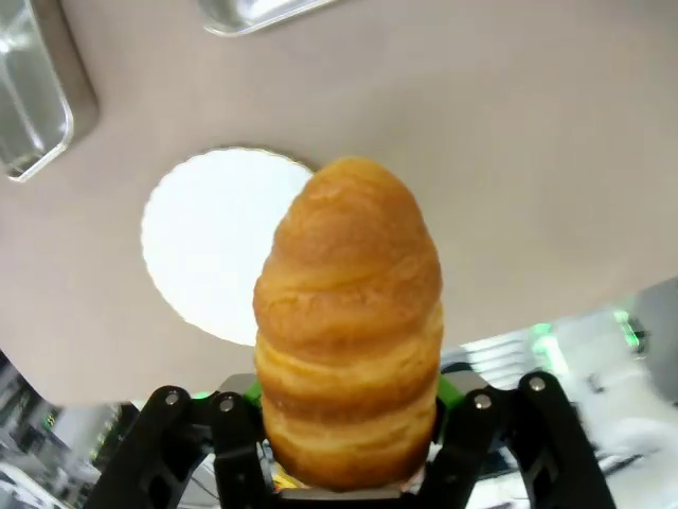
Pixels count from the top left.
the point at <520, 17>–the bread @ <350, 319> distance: 266 millimetres
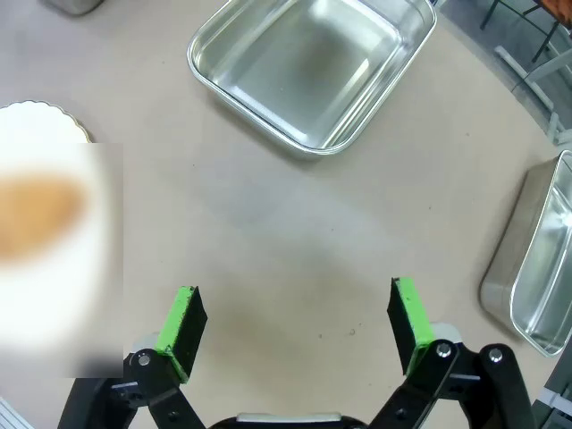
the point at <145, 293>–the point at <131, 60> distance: 248 millimetres
